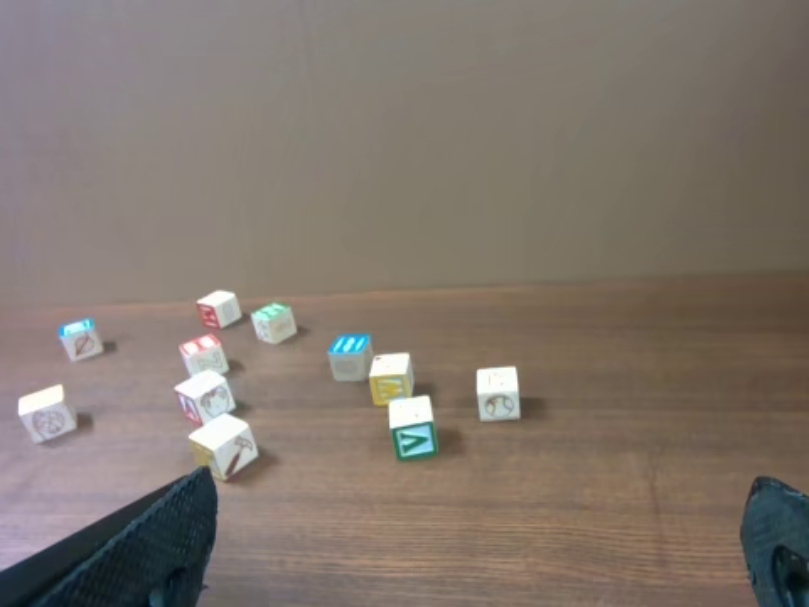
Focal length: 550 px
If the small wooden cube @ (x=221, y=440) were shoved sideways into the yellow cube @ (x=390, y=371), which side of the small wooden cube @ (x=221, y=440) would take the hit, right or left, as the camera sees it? right
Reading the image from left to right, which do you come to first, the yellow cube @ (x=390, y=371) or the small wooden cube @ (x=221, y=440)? the small wooden cube
